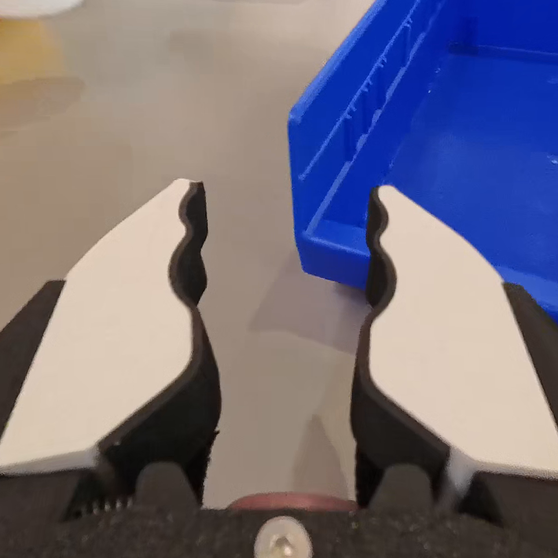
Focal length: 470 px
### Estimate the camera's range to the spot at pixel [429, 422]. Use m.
0.068 m

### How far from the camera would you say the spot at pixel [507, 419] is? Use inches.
2.7 in

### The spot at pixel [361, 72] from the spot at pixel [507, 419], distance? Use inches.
7.2 in

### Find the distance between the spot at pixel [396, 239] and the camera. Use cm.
10.2 cm

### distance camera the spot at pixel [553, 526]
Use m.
0.058 m

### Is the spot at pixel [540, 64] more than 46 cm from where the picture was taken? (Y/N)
N

